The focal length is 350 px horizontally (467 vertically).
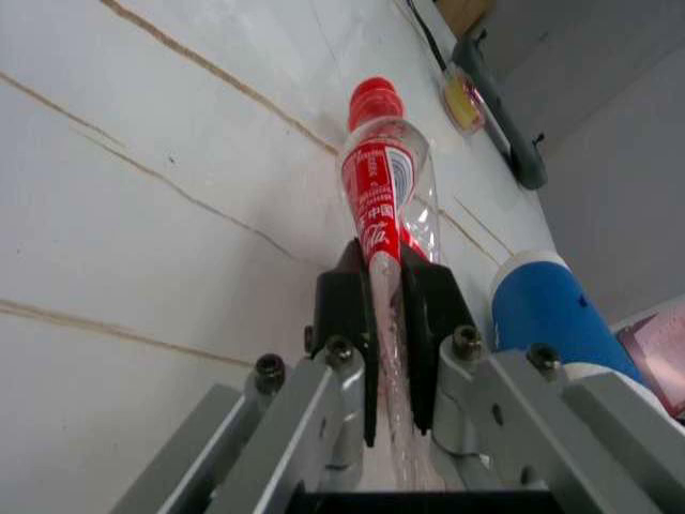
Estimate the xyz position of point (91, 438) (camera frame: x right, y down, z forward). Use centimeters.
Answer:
(-5.9, 3.2, 8.1)

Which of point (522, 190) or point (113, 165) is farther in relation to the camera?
point (522, 190)

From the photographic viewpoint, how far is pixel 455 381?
0.087 m

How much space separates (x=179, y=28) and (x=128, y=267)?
3.54 inches

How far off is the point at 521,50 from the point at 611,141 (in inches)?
35.12

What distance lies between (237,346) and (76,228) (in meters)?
0.052

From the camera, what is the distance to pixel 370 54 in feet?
0.973

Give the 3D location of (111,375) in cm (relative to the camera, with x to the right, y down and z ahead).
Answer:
(-5.9, 2.2, 8.8)

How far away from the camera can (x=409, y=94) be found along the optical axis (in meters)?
0.329

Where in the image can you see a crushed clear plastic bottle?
(385,182)

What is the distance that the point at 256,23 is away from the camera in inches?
7.48

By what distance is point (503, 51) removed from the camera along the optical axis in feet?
5.368

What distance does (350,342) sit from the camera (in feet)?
0.298

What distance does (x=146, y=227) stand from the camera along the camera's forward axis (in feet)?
0.354

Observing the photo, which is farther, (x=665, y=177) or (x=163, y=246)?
(x=665, y=177)

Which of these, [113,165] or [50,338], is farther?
[113,165]

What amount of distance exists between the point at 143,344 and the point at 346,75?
200mm

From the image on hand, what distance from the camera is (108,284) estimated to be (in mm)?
95
